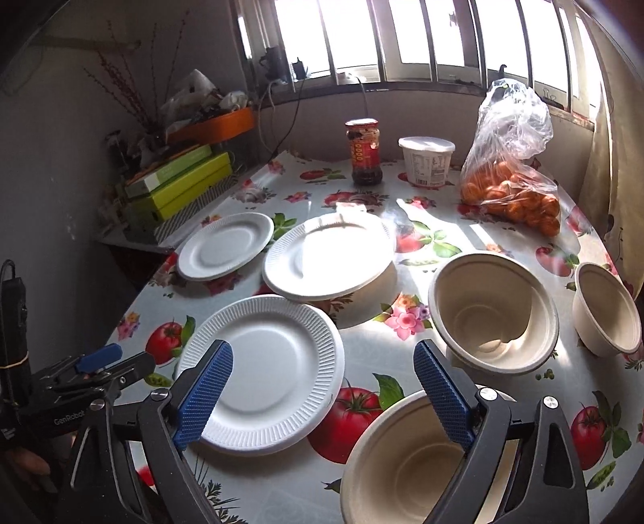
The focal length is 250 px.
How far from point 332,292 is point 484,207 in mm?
319

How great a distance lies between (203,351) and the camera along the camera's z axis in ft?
0.780

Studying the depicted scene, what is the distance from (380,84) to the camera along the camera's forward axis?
50.7 cm

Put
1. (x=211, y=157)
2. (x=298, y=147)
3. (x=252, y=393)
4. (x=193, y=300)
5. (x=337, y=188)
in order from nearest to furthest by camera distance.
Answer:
(x=252, y=393), (x=193, y=300), (x=337, y=188), (x=211, y=157), (x=298, y=147)

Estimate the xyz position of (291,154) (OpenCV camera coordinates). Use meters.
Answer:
(-0.084, -0.342, 0.653)

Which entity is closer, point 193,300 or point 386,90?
point 193,300

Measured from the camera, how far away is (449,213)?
36.2 centimetres

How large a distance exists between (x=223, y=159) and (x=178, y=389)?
689mm

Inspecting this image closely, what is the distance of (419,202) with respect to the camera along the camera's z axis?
0.405m

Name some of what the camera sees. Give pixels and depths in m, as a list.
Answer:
- upturned bowl [475, 324]: 0.204 m
- white tub [427, 161]: 0.403 m
- sauce jar [364, 150]: 0.436 m

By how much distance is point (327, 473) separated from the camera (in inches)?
5.47

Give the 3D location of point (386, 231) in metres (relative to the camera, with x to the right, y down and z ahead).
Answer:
(0.084, -0.053, 0.306)

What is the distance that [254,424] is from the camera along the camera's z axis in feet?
0.574

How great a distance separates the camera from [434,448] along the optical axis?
13.5 cm

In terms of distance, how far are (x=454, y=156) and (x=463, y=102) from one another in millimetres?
159

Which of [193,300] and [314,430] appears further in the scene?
[193,300]

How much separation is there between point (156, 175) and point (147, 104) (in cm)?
53.4

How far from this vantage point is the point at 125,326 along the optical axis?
29.3 centimetres
